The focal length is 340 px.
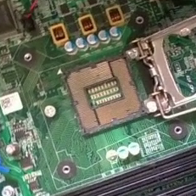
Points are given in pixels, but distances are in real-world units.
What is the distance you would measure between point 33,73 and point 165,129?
0.091 metres

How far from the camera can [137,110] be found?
209mm

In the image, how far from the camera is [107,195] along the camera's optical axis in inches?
7.99

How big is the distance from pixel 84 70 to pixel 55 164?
6.1cm

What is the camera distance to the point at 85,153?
0.694 ft

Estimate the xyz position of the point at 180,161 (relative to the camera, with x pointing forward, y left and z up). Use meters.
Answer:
(0.202, -0.051, -0.040)

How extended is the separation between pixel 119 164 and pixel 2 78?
3.63 inches

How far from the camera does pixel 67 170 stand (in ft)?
0.693

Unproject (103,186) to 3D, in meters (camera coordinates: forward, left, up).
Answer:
(0.204, -0.004, -0.054)

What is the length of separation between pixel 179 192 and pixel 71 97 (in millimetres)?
89

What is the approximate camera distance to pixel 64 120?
214 millimetres

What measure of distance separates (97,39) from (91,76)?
0.076ft

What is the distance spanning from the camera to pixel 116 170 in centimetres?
20.9

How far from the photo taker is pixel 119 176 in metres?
0.203

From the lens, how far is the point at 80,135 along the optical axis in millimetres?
213

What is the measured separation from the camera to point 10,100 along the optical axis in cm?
21.8

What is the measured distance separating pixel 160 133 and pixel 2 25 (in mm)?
121

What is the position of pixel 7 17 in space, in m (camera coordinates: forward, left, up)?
(0.221, 0.056, 0.050)
